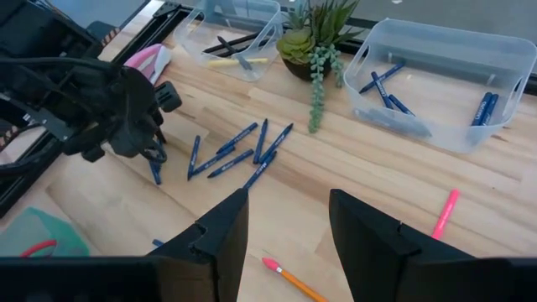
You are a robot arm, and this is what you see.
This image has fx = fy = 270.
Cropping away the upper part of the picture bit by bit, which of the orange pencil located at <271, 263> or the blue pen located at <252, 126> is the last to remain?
The orange pencil.
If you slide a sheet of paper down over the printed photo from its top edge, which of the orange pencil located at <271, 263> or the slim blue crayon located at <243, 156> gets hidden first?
The slim blue crayon.
